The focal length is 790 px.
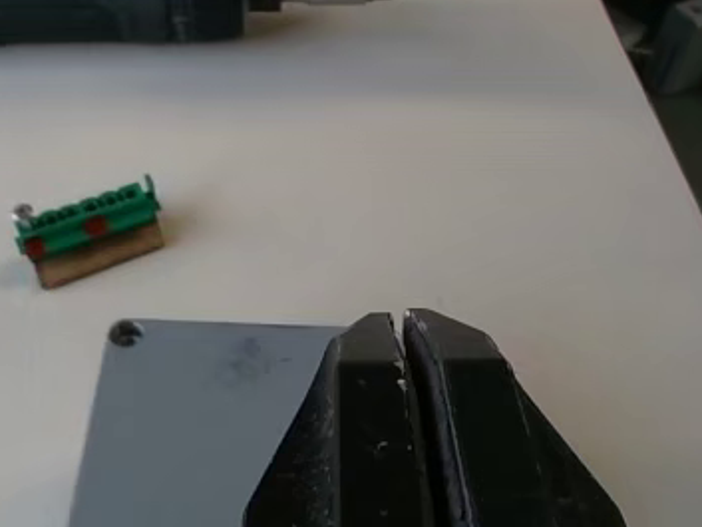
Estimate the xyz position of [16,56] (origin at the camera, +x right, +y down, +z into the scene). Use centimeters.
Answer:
(-14.3, -8.8, 32.9)

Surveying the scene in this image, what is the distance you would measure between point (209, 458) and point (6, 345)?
0.111 meters

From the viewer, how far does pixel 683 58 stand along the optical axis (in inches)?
53.45

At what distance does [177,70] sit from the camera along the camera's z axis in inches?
12.99

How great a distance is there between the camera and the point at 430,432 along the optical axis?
7.1 centimetres

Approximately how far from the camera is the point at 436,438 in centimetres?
7.0

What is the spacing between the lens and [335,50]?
346 millimetres

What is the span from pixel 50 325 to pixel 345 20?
0.195 metres

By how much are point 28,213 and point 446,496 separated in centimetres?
21.9

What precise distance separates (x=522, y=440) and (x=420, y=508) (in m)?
0.012

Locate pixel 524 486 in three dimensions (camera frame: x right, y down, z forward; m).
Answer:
(0.014, 0.018, 0.063)

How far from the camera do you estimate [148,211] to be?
26.8cm

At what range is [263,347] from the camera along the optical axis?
0.611 feet

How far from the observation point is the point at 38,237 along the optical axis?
254 millimetres

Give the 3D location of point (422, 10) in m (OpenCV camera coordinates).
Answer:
(0.033, -0.119, 0.370)

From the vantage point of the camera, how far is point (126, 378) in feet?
0.587
